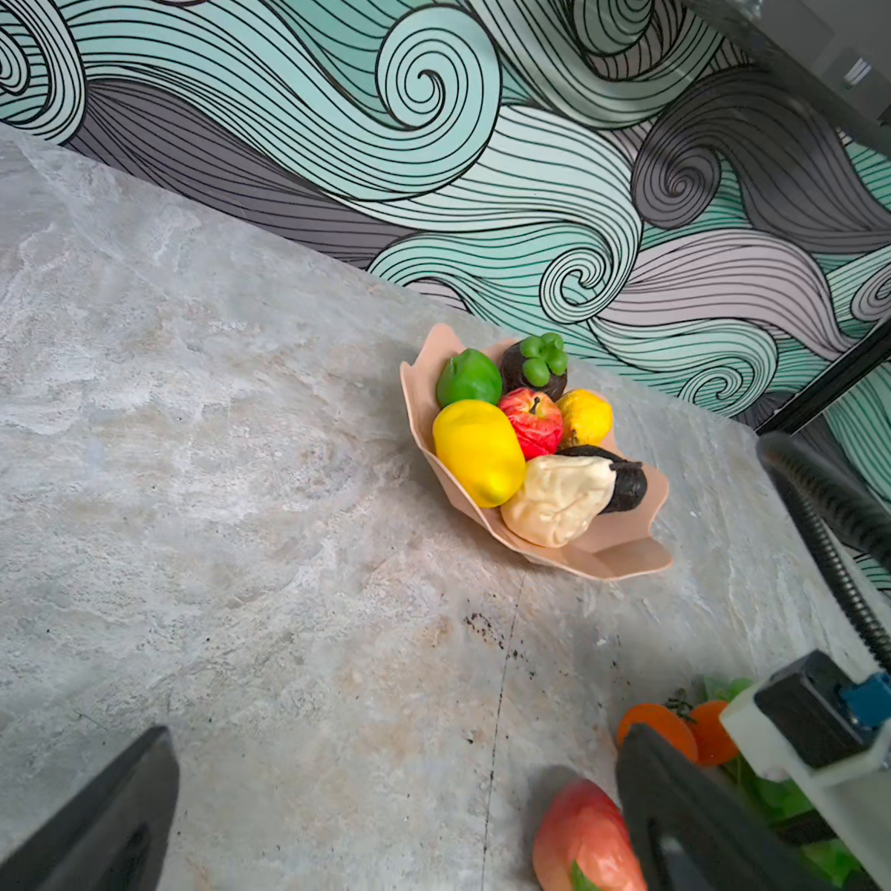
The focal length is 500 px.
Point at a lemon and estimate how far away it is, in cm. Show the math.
Pixel: (474, 437)
Edge pixels: (447, 406), (516, 490)
Size in pixels = sqrt((516 - 447)^2 + (490 - 406)^2) = 109 px
Actual size: about 7.5 cm
Depth = focal length * actual size / size in pixels = 500 * 7.5 / 109 = 34.4 cm
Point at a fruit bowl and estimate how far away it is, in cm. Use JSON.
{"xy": [612, 552], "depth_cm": 39.0}
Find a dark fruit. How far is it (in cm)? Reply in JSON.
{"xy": [627, 496], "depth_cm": 39.3}
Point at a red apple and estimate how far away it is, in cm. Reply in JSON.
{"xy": [534, 413], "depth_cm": 41.7}
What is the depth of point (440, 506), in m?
0.397
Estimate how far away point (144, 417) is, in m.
0.331
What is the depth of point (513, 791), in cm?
27.7
